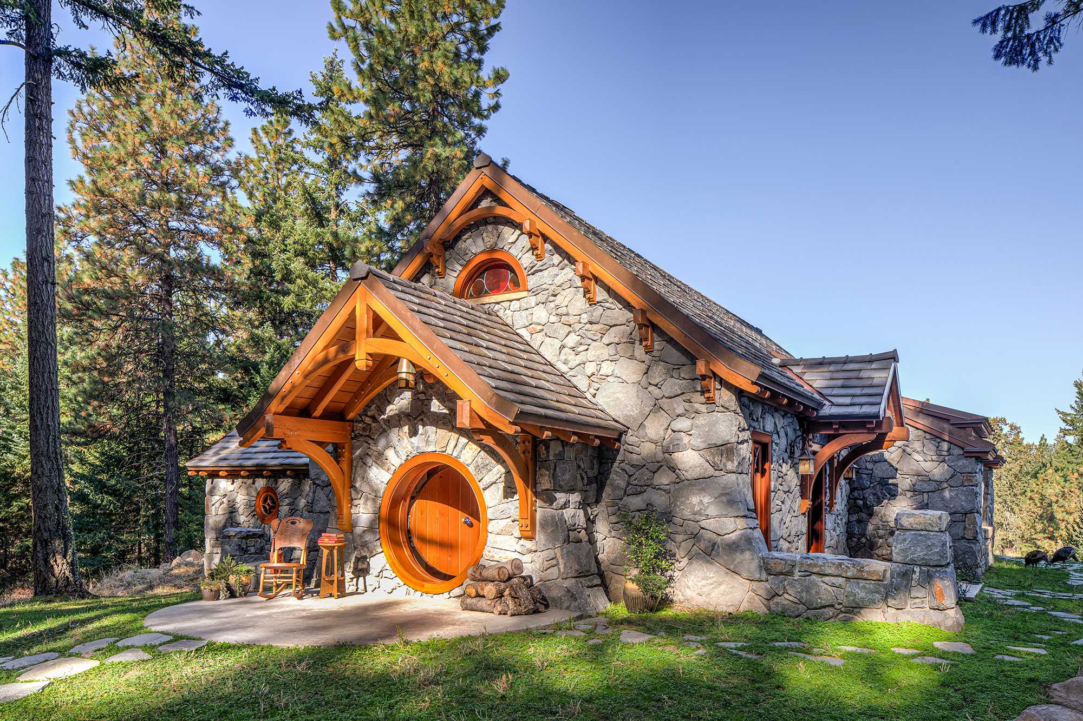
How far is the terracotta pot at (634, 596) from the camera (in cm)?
806.2
